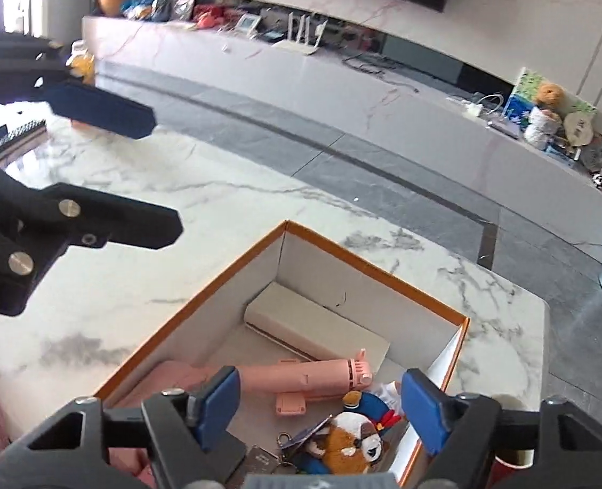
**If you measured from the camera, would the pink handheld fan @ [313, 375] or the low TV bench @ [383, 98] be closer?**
The pink handheld fan.

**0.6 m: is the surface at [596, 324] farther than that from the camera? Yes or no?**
Yes.

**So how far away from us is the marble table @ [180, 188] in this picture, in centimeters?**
56.0 cm.

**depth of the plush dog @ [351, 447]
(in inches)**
12.0 in.

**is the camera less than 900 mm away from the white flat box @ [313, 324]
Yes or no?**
Yes.

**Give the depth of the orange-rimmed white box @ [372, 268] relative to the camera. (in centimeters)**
36.5 cm.

